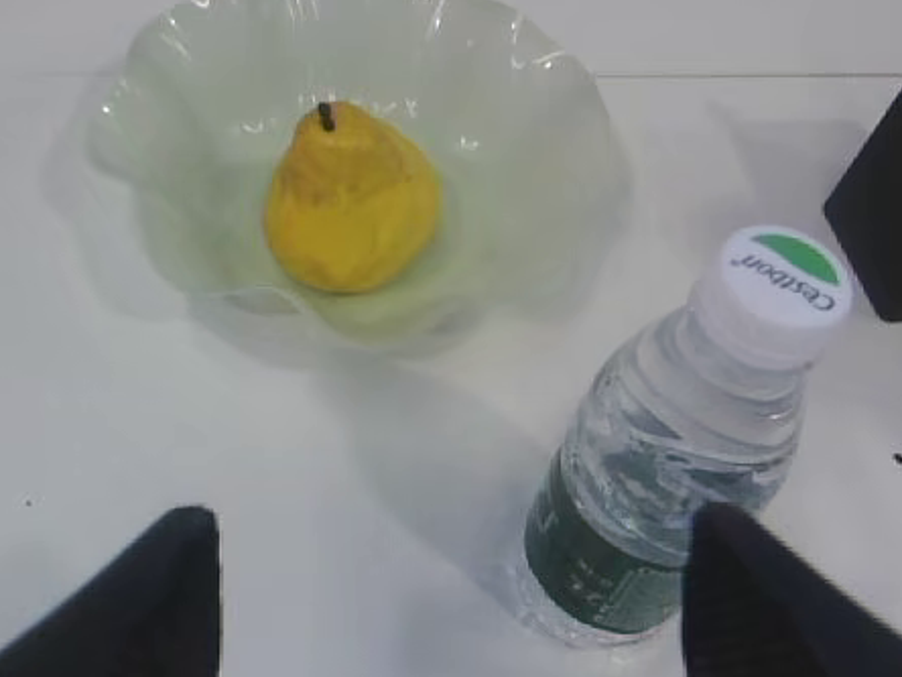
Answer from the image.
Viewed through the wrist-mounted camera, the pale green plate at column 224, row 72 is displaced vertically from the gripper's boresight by 0.015 meters up.
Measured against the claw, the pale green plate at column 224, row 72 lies left.
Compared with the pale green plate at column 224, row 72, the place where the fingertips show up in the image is lower.
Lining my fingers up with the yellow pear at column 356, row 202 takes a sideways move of 0.034 meters to the left.
